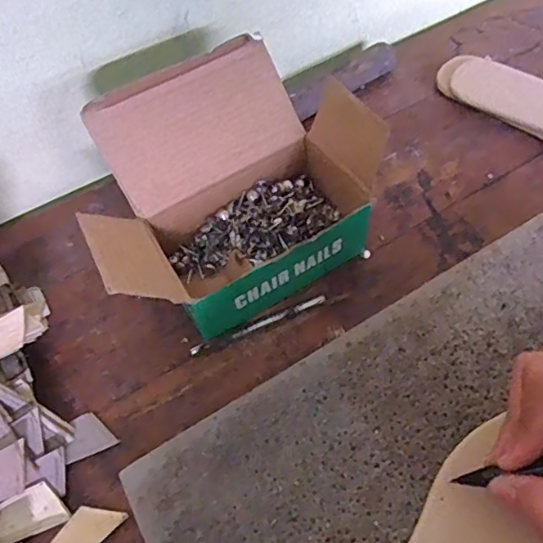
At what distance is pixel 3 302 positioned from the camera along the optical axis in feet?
1.139

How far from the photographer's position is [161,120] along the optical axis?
323mm

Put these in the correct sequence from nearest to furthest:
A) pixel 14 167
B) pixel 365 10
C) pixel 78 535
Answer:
pixel 78 535 → pixel 14 167 → pixel 365 10

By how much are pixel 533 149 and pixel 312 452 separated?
270 mm

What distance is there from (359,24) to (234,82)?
171mm

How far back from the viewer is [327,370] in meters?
0.298

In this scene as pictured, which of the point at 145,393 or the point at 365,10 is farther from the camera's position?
the point at 365,10

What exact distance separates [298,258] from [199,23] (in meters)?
0.180

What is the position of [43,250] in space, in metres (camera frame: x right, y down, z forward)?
(-0.160, -0.015, 0.387)

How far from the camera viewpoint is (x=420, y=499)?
26.1 cm

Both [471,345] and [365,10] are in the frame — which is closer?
[471,345]

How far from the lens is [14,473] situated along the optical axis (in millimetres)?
279

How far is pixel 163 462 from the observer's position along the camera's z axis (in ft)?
0.914

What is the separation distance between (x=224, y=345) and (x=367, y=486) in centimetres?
11.3

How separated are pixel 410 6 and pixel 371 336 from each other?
0.311 metres

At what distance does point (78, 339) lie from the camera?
0.341 meters

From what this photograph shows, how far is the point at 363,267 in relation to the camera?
353 millimetres

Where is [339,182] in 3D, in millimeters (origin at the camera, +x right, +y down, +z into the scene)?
(43, -55, 345)

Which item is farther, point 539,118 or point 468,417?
point 539,118

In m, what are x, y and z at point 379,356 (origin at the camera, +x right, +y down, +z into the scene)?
(0.059, 0.046, 0.300)

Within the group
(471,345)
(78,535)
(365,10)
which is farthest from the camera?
(365,10)

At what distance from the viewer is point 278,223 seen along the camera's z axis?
1.141 feet

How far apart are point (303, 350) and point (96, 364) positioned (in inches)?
4.88
